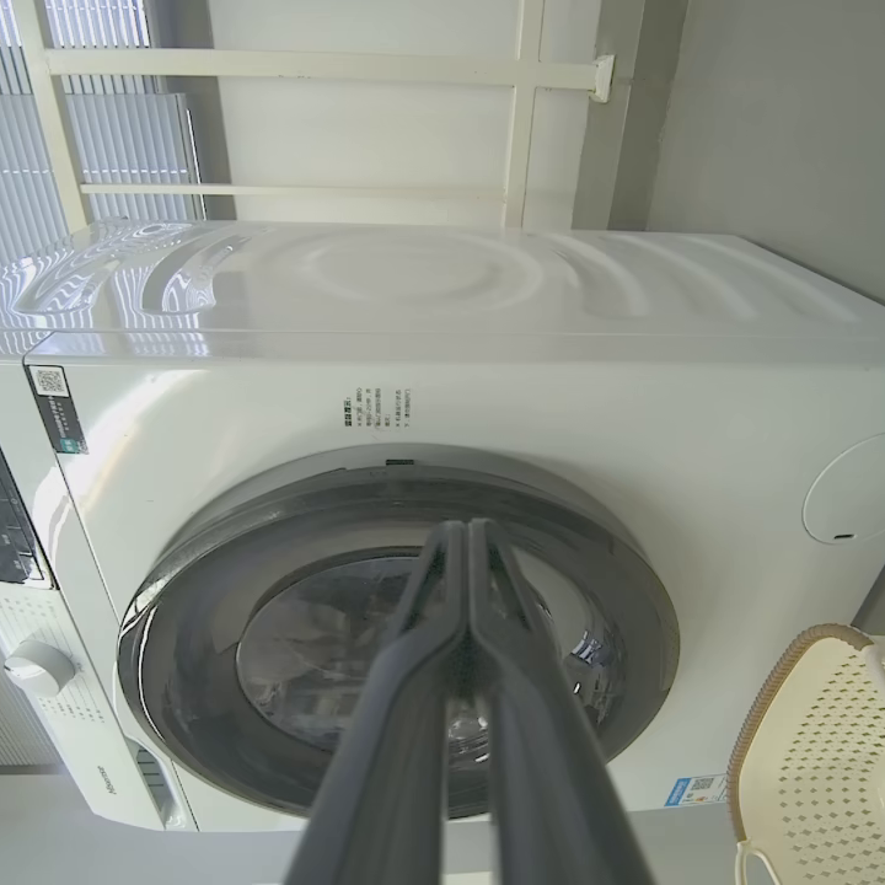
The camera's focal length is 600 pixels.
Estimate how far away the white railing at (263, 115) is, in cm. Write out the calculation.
Real span ≈ 79.4 cm
Edges: (38, 115), (532, 115)
Span in pixels = 532 − 38 = 494 px
Depth = focal length × real span / span in pixels = 600 × 79.4 / 494 = 96.4 cm
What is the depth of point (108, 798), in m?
0.641
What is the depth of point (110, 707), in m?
0.546
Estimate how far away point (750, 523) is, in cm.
46.1
